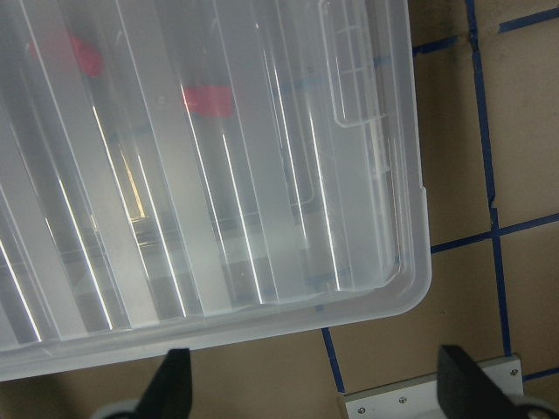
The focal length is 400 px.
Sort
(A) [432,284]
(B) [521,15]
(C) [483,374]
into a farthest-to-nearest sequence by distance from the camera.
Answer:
1. (A) [432,284]
2. (B) [521,15]
3. (C) [483,374]

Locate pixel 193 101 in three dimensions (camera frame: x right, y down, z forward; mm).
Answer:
(-80, -92, 354)

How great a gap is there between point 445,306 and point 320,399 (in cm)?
21.9

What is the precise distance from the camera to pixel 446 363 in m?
0.137

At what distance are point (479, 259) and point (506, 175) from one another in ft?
0.367

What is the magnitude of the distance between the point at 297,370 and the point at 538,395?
0.360m

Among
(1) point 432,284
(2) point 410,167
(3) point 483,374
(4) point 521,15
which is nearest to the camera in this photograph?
(3) point 483,374

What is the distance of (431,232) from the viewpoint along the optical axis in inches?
20.02

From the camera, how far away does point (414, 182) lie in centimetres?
30.9

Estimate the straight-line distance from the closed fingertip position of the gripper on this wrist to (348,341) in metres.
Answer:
0.415

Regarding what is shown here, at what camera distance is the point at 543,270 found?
52.8cm

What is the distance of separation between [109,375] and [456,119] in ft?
1.820

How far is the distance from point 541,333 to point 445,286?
16.4 centimetres

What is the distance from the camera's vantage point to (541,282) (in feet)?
1.750

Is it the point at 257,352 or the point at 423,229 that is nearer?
the point at 423,229

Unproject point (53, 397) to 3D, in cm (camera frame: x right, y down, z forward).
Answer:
(-31.9, 26.4, 55.3)

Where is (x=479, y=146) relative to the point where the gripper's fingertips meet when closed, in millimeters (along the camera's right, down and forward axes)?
(219, -132, 316)

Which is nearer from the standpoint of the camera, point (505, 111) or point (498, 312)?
point (505, 111)

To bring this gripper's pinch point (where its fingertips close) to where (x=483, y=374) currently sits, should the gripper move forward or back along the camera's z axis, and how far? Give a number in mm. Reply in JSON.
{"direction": "back", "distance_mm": 36}

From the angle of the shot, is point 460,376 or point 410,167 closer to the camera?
point 460,376

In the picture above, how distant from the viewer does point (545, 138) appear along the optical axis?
47.6 cm

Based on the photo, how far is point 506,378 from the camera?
22.50 inches

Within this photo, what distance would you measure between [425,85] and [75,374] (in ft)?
1.903

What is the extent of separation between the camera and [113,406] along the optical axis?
1.830ft

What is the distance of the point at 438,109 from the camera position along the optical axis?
46.1 centimetres

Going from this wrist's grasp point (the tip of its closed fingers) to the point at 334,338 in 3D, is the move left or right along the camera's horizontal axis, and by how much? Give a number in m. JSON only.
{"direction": "right", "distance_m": 0.057}

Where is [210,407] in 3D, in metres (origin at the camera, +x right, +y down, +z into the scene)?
(-0.106, 0.285, 0.572)
